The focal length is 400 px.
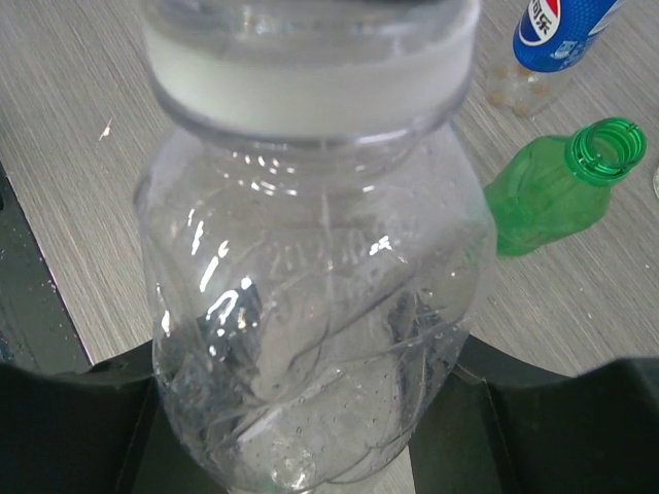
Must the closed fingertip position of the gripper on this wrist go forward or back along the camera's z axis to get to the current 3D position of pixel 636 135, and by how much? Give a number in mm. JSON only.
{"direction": "forward", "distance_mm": 34}

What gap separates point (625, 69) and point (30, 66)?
1.843ft

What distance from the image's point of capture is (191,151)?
380 millimetres

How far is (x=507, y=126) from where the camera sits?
355 mm

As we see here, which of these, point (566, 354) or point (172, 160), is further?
point (172, 160)

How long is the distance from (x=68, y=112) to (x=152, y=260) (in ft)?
0.57

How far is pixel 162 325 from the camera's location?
336 millimetres

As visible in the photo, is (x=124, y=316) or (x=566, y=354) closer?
(x=566, y=354)

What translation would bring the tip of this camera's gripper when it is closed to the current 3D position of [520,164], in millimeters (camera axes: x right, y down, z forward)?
(120, -69, 99)

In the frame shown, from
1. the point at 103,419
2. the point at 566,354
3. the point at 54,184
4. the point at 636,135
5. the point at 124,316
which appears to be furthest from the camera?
the point at 54,184

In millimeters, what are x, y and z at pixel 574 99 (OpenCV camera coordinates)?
(217, -132, 357)

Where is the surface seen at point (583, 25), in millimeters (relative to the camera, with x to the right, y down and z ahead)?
(154, -136, 244)

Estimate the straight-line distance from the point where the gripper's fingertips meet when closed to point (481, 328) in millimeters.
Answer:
219

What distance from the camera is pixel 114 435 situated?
56 millimetres

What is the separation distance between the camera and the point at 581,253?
1.086 feet

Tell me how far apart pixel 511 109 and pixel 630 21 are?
144 mm

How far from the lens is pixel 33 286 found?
0.35m

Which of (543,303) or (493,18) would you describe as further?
(493,18)

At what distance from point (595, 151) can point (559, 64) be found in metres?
0.13

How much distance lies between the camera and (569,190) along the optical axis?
20.7 centimetres

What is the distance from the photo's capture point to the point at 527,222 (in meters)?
0.24

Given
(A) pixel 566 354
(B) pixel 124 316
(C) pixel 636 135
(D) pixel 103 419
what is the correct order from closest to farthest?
1. (D) pixel 103 419
2. (C) pixel 636 135
3. (A) pixel 566 354
4. (B) pixel 124 316

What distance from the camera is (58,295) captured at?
34.7 centimetres

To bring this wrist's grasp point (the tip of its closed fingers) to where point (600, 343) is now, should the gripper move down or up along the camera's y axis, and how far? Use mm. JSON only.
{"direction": "down", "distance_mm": 59}

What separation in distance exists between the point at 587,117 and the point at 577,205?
193mm

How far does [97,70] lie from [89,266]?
192 millimetres

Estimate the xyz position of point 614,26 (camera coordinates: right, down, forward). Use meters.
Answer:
(0.261, -0.203, 0.368)
